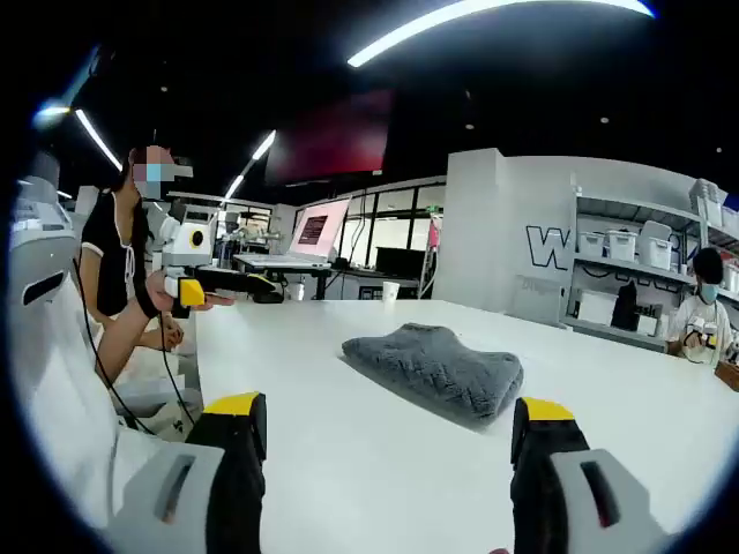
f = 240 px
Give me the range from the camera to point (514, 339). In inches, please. Looks like 25 inches.
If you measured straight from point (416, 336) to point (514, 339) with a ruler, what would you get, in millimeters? Close to 407 millimeters.
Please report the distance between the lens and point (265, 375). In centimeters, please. Around 28 centimeters.
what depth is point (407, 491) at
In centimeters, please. Close to 14 centimeters.
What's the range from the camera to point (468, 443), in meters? Depth: 0.20 meters.
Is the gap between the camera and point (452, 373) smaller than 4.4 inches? Nope
